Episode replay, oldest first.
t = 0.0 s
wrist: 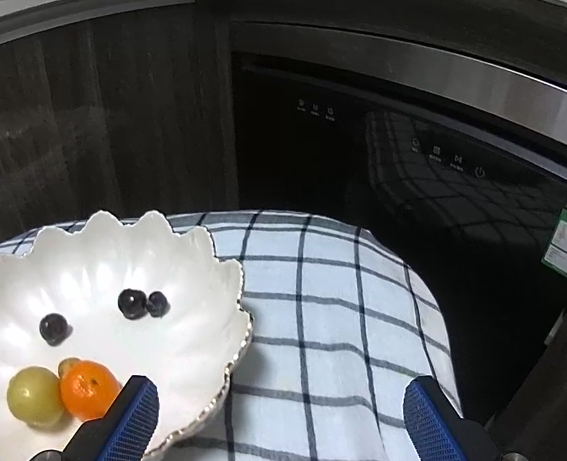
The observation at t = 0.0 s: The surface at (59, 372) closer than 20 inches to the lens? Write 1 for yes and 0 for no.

1

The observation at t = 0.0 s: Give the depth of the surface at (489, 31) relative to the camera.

approx. 12.2 inches

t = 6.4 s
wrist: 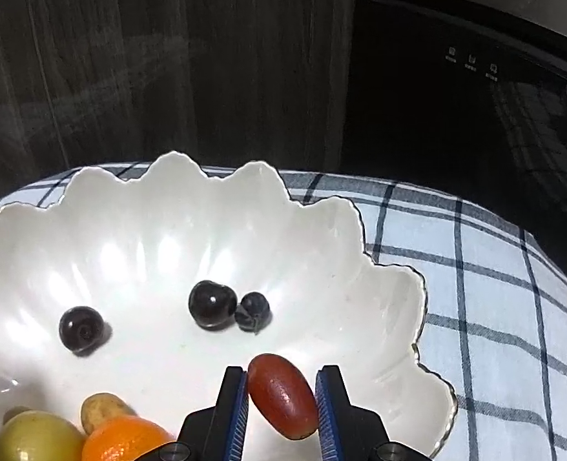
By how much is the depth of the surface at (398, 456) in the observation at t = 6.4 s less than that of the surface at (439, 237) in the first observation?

15.3 inches

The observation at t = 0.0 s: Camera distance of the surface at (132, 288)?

approx. 14.7 inches

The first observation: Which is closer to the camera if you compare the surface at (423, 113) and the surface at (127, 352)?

the surface at (127, 352)

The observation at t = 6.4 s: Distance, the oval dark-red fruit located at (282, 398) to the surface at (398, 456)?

approx. 1.7 inches

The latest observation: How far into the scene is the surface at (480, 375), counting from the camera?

approx. 8.0 inches

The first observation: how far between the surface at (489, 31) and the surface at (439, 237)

approx. 10.0 inches

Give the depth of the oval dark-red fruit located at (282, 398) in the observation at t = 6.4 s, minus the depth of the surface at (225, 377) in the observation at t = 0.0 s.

-5.0 inches

